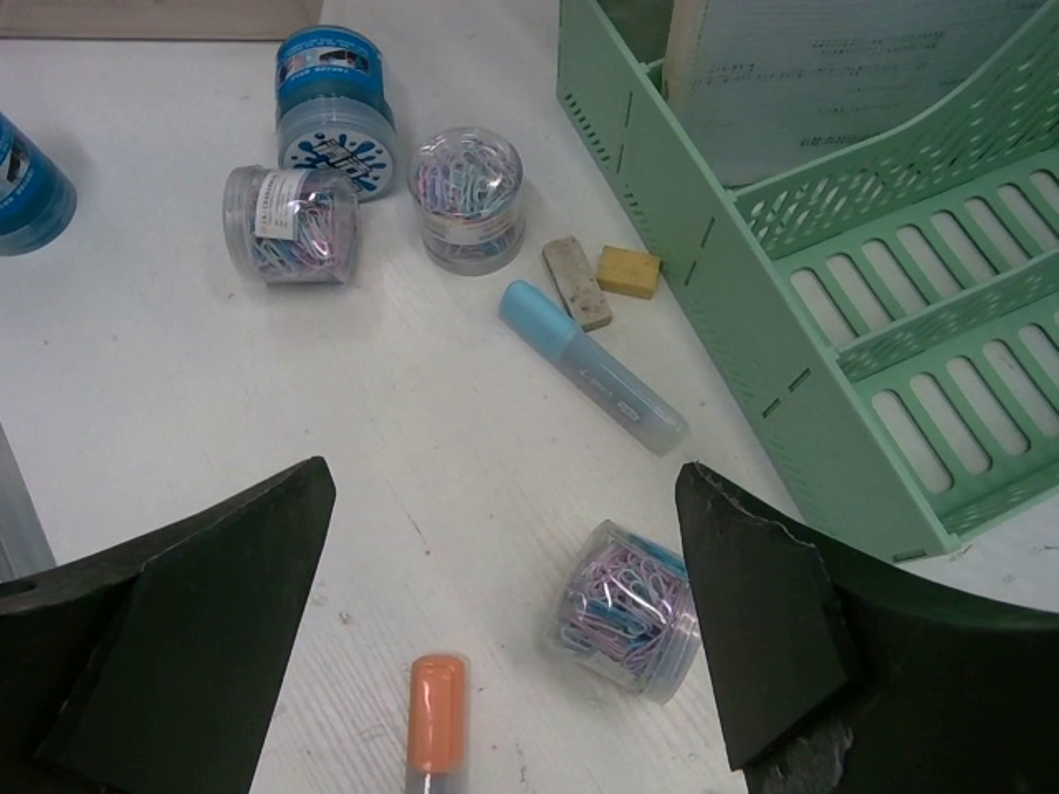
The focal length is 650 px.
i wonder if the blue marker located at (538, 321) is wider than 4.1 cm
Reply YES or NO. NO
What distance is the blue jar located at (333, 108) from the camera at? about 32.9 cm
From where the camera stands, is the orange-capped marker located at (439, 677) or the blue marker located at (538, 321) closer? the orange-capped marker
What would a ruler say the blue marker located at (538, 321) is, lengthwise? about 11.8 cm
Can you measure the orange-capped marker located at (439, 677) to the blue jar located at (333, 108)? about 28.1 cm
